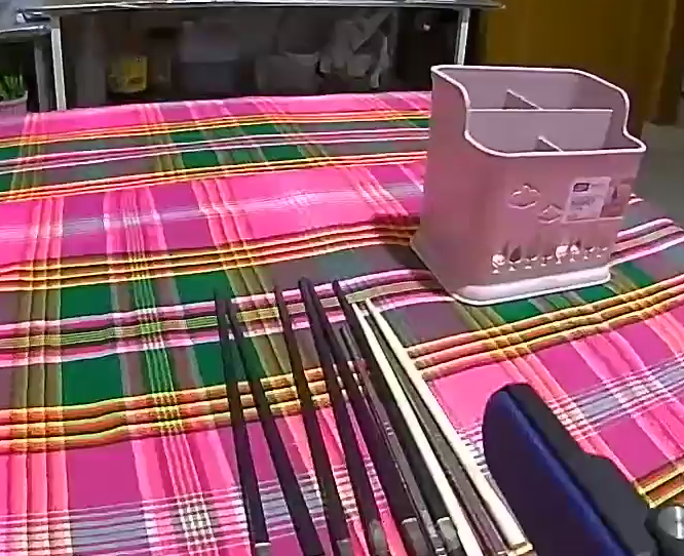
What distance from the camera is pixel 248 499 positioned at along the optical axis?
28.3 centimetres

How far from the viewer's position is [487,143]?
1.378 ft

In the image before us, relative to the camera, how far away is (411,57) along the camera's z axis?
6.128 feet

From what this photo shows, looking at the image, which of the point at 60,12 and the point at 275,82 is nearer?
the point at 60,12

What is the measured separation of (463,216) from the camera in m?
0.42

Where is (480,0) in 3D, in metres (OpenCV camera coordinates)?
(0.381, -0.702, 1.500)

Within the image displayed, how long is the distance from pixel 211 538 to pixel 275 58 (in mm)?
1634

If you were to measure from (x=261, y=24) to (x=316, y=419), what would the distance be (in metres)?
1.56

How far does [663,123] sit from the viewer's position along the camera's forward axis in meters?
3.24

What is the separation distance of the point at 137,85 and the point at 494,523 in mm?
1582

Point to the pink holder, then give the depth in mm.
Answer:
(533,200), 404 mm

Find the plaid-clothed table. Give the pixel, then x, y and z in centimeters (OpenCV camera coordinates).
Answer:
(55,210), at (-23.4, -5.3, 47.9)

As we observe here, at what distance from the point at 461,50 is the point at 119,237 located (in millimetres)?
1328

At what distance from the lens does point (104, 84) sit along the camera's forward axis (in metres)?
1.55

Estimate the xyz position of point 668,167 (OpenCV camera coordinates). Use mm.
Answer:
(1561, -467, 2670)

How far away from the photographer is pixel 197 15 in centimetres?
157.5

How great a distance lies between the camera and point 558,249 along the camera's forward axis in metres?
0.44

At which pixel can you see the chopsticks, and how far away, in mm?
[354, 461], 310 mm

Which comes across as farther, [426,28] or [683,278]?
[426,28]

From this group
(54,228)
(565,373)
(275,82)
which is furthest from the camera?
(275,82)
